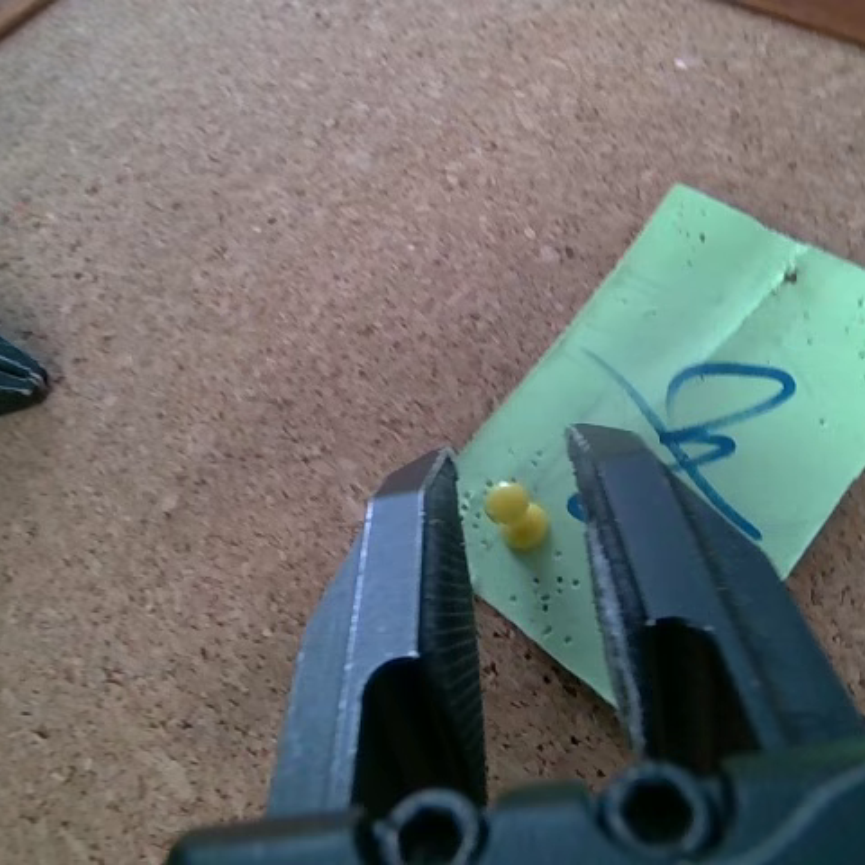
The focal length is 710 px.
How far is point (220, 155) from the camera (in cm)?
17.4
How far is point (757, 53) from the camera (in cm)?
15.5
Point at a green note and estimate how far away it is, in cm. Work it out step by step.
Position in the image: (764, 361)
Edges: (570, 326), (819, 525)
Size in pixels = √((819 - 570)² + (525 - 326)²) = 319 px
Actual size ≈ 5.3 cm
Distance = focal length · actual size / size in pixels = 710 · 5.3 / 319 = 11.8 cm
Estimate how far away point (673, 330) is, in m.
0.125
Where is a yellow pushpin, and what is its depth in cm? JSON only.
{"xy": [525, 523], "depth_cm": 11.1}
